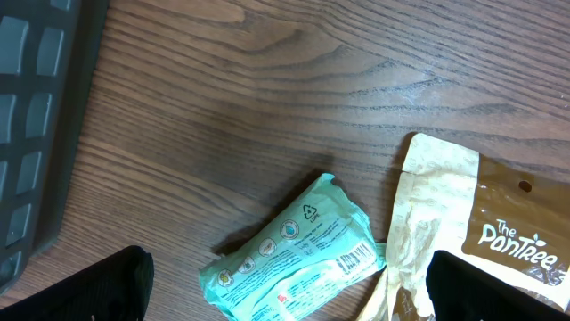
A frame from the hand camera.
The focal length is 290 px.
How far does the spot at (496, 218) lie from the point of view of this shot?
17.1 cm
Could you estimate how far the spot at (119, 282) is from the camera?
8.1 cm
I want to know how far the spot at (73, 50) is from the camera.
17.8 cm
